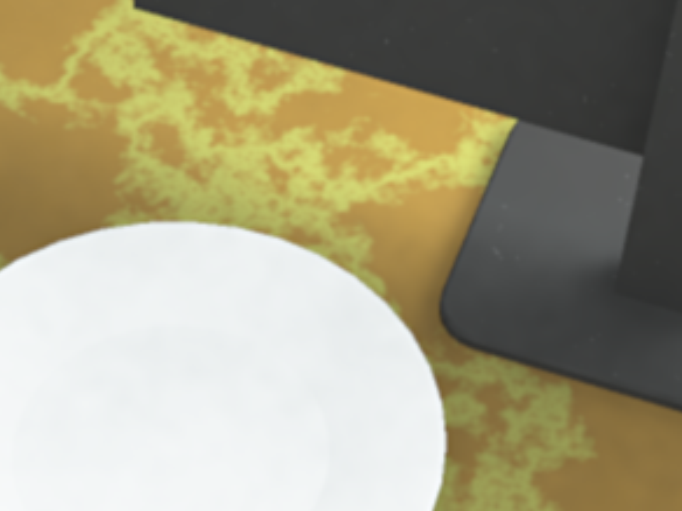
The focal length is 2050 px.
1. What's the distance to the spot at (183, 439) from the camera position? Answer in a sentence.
In camera coordinates, the spot at (183, 439) has a depth of 980 millimeters.
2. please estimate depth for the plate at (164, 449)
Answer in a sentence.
The plate at (164, 449) sits 977 millimeters from the camera.
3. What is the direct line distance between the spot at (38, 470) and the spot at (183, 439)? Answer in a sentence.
In the real scene, the spot at (38, 470) and the spot at (183, 439) are separated by 68 millimeters, point to point.
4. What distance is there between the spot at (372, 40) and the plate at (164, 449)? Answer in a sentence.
The spot at (372, 40) and the plate at (164, 449) are 221 millimeters apart.
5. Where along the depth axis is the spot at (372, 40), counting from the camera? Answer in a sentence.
The image puts the spot at (372, 40) at a depth of 1005 millimeters.
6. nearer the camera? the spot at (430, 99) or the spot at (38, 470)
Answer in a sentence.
Of the two, the spot at (430, 99) and the spot at (38, 470), the one nearest the camera is the spot at (38, 470).
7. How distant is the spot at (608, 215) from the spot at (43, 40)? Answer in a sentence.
A straight line from the spot at (43, 40) to the spot at (608, 215) would be 327 millimeters long.
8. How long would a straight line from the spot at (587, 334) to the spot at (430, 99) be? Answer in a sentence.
The spot at (430, 99) lies at a distance from the spot at (587, 334) of about 185 millimeters.
